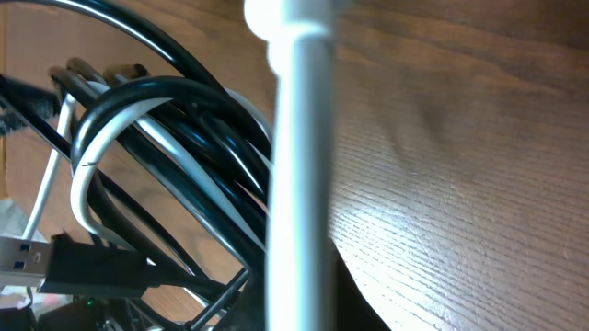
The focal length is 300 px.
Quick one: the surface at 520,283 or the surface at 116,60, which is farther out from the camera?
The surface at 116,60
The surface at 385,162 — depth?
209 millimeters
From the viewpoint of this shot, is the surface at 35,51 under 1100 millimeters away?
Yes
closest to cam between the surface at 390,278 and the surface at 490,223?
The surface at 490,223
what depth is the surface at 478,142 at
177 millimeters
